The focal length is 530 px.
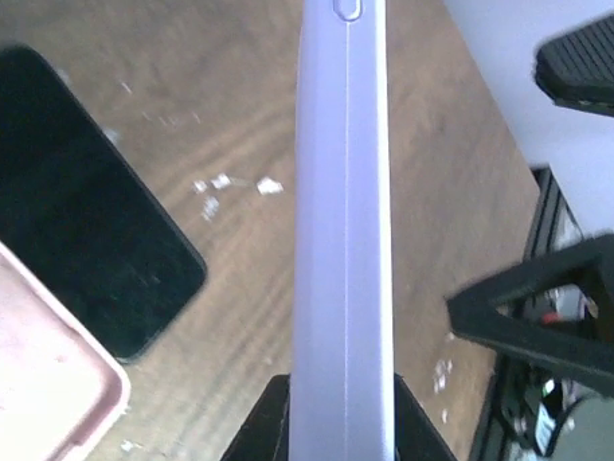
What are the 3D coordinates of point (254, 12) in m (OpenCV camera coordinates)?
(-0.037, -0.156, 0.374)

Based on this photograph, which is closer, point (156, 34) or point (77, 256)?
point (77, 256)

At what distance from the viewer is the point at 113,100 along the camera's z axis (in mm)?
281

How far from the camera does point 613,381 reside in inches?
6.38

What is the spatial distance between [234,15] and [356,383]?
0.345 meters

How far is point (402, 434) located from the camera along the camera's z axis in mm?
68

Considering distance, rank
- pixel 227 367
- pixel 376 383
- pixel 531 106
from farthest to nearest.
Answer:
pixel 531 106, pixel 227 367, pixel 376 383

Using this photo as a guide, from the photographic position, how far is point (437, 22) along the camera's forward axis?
589 mm

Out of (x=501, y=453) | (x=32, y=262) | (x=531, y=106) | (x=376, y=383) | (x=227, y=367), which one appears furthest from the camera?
(x=531, y=106)

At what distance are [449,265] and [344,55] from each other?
436 millimetres

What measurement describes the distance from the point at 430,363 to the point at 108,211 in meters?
0.290

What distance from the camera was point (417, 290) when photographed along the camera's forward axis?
1.451 ft

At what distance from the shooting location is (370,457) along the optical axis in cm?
5.9

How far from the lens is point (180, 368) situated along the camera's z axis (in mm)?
275

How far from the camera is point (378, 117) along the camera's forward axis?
2.83 inches

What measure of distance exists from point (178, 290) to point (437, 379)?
0.254 m

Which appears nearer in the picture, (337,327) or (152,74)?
(337,327)

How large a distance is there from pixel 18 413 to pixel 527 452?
0.465 meters

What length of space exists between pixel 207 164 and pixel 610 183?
636 mm

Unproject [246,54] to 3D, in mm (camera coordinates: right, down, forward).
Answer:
(-41, -121, 359)

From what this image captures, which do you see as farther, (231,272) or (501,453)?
(501,453)

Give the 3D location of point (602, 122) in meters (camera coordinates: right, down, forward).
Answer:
(0.392, -0.142, 0.672)

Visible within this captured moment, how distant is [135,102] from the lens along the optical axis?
0.952 ft
